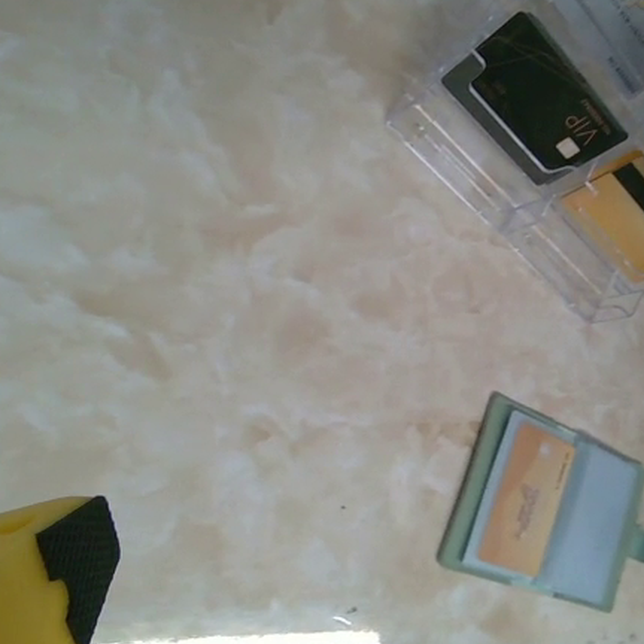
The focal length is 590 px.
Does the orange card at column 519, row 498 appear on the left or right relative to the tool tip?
right

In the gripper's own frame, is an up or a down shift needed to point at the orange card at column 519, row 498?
down

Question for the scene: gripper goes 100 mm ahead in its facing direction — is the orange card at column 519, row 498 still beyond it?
yes

